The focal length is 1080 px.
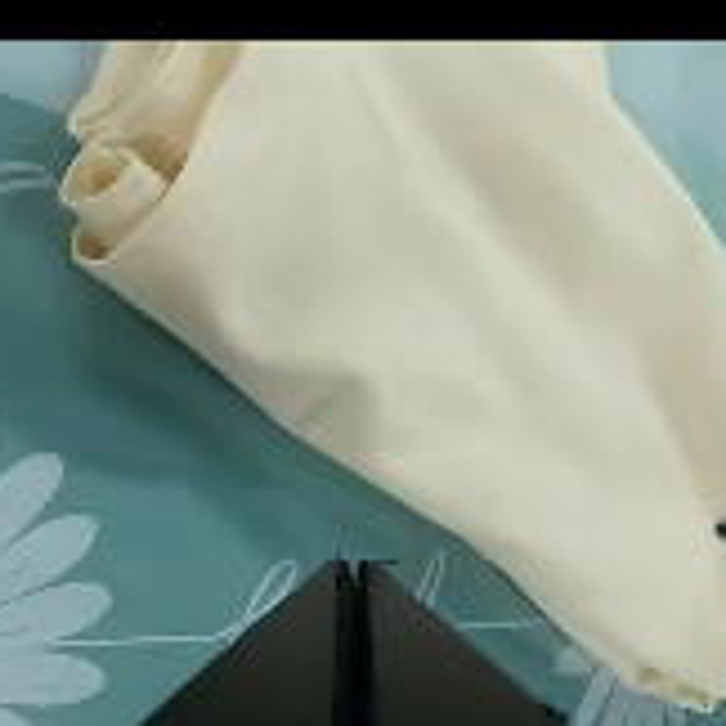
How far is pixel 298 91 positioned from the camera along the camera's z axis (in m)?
0.315

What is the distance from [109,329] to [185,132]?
59 mm

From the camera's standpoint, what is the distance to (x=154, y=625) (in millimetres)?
290

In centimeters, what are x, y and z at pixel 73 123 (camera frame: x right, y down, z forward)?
(-7.3, -6.1, 27.9)

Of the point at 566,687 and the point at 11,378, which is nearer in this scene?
the point at 11,378

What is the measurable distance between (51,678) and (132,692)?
24mm

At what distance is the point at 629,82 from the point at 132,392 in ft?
0.859

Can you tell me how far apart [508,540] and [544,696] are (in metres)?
0.082

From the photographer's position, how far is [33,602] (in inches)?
10.49

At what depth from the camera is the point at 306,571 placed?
1.066ft

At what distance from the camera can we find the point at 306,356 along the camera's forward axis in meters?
0.309

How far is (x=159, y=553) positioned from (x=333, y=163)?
12.3cm

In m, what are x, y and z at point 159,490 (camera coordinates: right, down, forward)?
(-0.055, 0.035, 0.292)

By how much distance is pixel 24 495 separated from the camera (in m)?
0.266

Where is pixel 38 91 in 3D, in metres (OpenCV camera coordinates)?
(-0.081, -0.067, 0.272)

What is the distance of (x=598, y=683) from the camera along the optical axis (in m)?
0.426

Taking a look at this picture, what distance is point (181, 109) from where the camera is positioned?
0.300m

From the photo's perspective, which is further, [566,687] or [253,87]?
[566,687]

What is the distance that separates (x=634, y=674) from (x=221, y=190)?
9.98 inches

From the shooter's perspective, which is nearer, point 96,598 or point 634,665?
point 96,598

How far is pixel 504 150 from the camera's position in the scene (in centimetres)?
36.6
